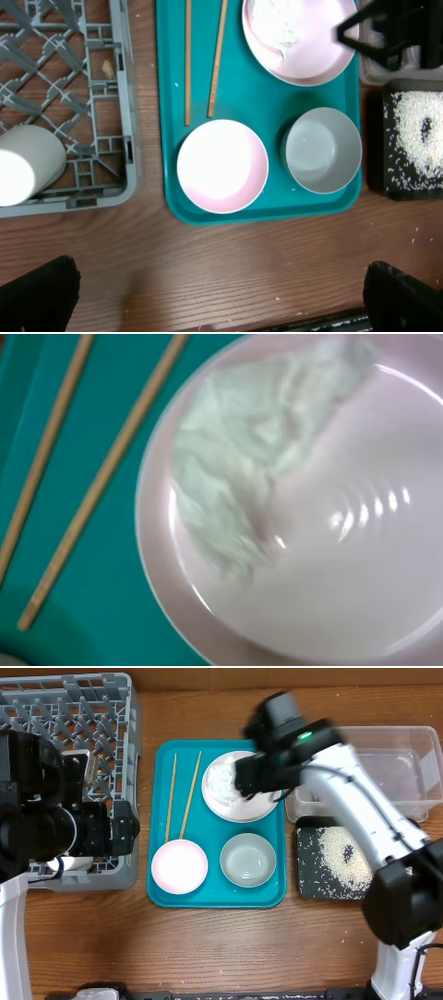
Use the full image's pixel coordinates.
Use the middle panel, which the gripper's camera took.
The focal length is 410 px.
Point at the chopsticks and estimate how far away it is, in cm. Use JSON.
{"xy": [101, 486], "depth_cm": 24.2}
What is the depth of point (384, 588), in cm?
20.2
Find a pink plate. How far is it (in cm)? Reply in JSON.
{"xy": [403, 573], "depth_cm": 19.9}
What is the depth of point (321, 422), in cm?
20.3
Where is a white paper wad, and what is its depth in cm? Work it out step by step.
Location: (246, 460)
Edges: (191, 407), (301, 462)
Size in the image = √((301 − 191)² + (462 − 407)²) = 123 px
Actual size ≈ 6.3 cm
Depth = focal length × actual size / size in the image = 410 × 6.3 / 123 = 21.0 cm
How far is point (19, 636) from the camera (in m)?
0.269
